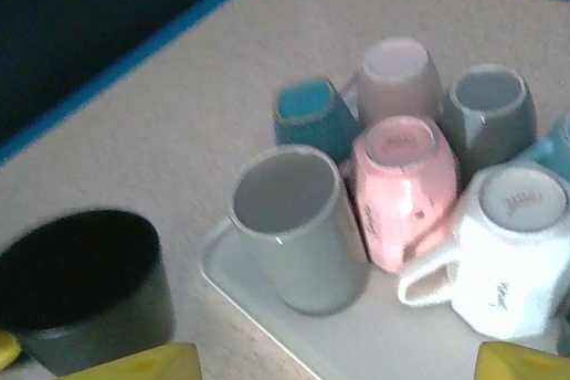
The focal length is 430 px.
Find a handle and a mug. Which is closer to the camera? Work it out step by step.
Handle: pixel (447, 253), depth ≈ 26.6 cm
Mug: pixel (509, 262), depth ≈ 23.2 cm
Compare the depths: 23.2 < 26.6
Answer: mug
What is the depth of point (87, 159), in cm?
52.7
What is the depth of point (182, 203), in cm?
44.9
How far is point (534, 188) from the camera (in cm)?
24.1
